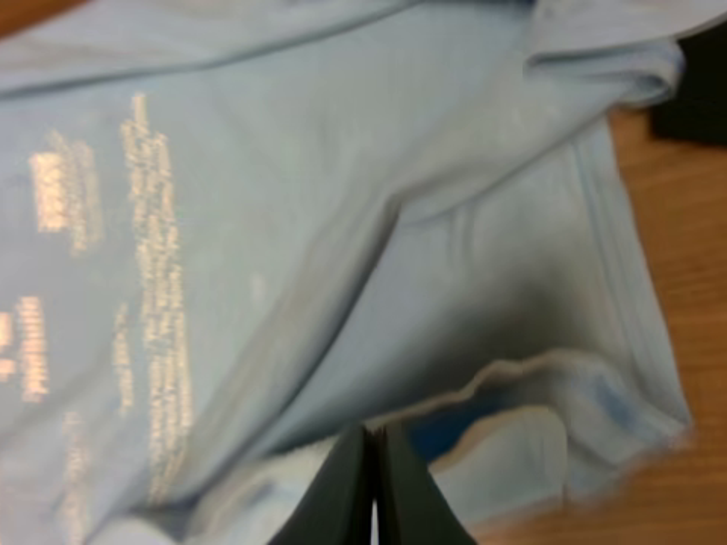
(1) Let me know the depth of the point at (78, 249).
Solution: 263mm
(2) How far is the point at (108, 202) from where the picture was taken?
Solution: 256mm
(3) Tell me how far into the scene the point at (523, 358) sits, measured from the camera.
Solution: 207mm
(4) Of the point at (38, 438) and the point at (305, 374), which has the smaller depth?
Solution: The point at (305, 374)
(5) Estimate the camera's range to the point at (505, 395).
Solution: 204mm
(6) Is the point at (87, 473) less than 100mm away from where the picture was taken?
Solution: No
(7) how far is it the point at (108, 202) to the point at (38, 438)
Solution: 142mm
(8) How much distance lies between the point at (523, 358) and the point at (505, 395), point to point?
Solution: 18mm
